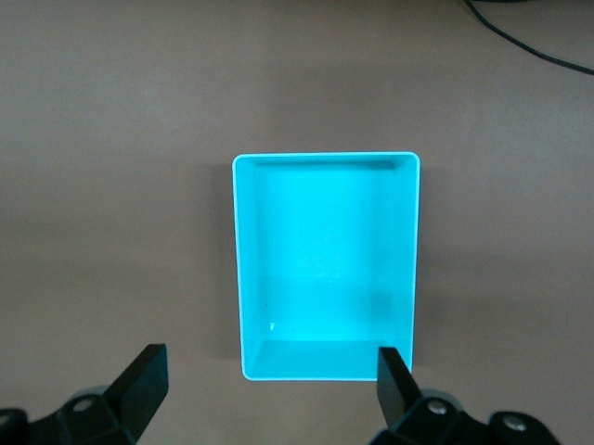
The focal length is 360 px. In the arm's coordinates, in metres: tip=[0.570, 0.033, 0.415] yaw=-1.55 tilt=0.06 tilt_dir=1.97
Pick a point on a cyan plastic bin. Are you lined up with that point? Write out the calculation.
Cyan plastic bin: pixel (327, 220)
Going straight down, the gripper lands at: (304, 225)
Offset right in the picture ≈ 0.036 m
Offset up in the picture ≈ 0.008 m
Picture right, in the arm's axes = (cos(yaw), sin(yaw)) = (cos(-1.55), sin(-1.55)) = (0.021, -1.000)
Picture up, in the arm's axes = (-sin(yaw), cos(yaw)) = (1.000, 0.021)
Move = offset right × picture right + offset up × picture up = 0.036 × (0.021, -1.000) + 0.008 × (1.000, 0.021) = (0.009, -0.036) m
Target = tip + move = (0.570, 0.033) + (0.009, -0.036) = (0.579, -0.003) m
Length of the move = √(0.009² + (-0.036)²) = 0.037 m
Lined up (within 0.02 m)? 0.037 ≥ 0.02, so no
